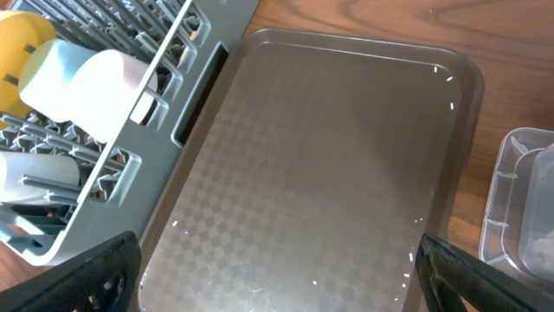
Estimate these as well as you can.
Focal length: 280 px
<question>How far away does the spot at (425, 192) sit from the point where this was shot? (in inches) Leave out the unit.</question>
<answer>10.7</answer>
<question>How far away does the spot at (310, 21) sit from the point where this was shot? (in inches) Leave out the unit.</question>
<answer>15.1</answer>
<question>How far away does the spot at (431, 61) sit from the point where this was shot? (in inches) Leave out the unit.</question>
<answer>12.1</answer>
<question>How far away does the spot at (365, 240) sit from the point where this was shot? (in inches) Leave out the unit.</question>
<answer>10.8</answer>
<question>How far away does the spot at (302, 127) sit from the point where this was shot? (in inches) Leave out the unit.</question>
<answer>13.1</answer>
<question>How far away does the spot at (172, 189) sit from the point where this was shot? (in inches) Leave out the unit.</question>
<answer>13.9</answer>
